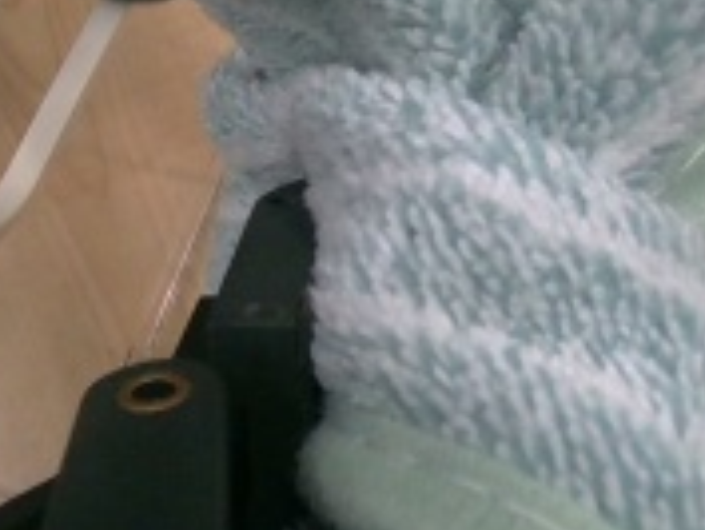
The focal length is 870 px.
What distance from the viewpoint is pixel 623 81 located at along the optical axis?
67mm

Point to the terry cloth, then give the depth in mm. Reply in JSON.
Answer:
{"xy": [515, 241], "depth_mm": 69}

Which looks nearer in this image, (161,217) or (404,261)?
(404,261)

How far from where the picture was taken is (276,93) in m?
0.084

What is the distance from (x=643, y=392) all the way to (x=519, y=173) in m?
0.020

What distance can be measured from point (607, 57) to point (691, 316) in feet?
0.072

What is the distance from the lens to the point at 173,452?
66 mm

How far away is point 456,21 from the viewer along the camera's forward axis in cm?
7.3

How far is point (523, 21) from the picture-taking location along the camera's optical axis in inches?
2.84

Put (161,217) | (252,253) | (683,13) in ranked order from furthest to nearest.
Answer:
1. (161,217)
2. (252,253)
3. (683,13)

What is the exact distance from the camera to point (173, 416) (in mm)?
70

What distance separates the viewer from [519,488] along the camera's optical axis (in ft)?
0.214

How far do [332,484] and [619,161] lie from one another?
0.119 ft

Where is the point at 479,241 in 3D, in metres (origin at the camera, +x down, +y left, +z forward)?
(-0.002, -0.010, 0.070)

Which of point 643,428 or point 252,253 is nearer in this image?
point 643,428

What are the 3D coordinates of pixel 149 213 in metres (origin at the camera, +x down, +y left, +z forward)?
(-0.015, 0.058, 0.253)

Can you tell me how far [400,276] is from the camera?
0.072 m
